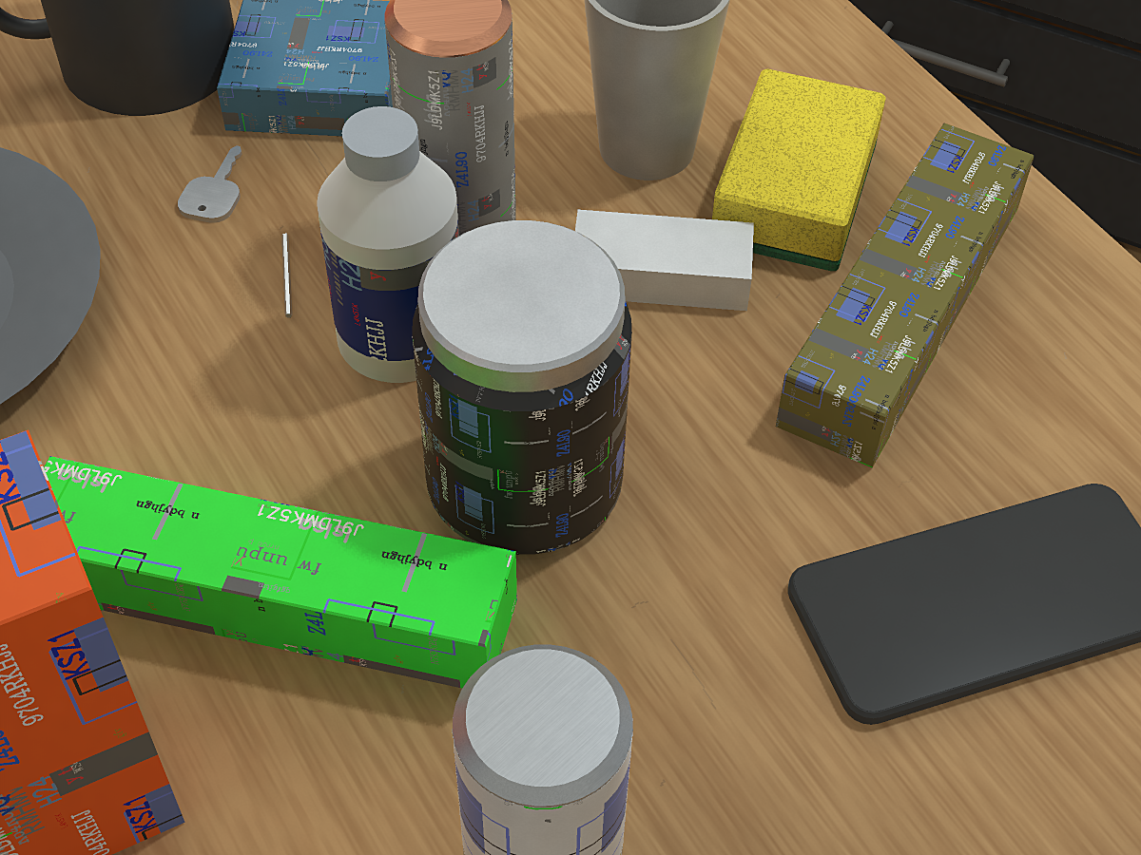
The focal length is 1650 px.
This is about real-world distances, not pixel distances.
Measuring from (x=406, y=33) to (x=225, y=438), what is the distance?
189 mm

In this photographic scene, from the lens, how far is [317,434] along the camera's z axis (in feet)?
2.341

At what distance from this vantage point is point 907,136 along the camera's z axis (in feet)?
2.746

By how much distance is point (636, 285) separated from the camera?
29.73 inches

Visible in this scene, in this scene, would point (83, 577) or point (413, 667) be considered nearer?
point (83, 577)

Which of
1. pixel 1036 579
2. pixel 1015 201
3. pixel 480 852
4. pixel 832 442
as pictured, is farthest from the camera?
pixel 1015 201

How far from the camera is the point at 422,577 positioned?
626mm

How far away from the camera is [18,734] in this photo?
0.513 meters

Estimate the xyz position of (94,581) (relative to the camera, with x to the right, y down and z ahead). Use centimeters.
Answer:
(-18.5, 6.0, 63.9)

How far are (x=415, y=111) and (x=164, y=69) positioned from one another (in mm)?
188

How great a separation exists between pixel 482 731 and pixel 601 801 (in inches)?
1.59

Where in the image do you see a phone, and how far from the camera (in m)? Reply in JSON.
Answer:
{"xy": [974, 602], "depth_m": 0.655}

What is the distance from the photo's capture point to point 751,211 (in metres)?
0.763

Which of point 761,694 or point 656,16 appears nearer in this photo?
point 761,694

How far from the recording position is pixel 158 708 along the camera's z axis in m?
0.631

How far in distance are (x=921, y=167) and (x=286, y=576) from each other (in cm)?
35.5

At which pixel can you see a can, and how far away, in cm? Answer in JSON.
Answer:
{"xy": [459, 96], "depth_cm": 68.8}

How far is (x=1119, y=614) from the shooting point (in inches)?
25.69

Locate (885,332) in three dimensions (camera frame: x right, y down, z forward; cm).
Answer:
(13.5, -4.1, 70.6)
